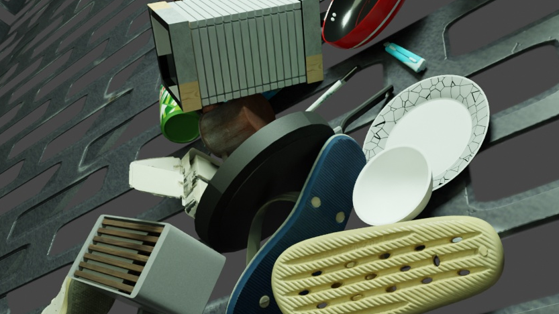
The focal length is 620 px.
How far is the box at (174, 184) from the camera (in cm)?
98.3
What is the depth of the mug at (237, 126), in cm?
105.7
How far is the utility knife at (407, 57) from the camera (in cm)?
93.8
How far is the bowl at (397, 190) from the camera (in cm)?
74.6
